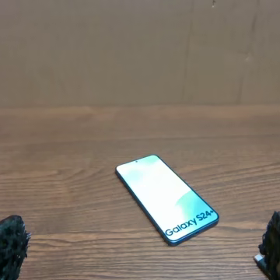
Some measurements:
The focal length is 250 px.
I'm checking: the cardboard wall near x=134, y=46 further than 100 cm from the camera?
no
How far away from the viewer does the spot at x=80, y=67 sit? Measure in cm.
54.8 cm
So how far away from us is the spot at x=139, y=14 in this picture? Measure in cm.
50.8 cm
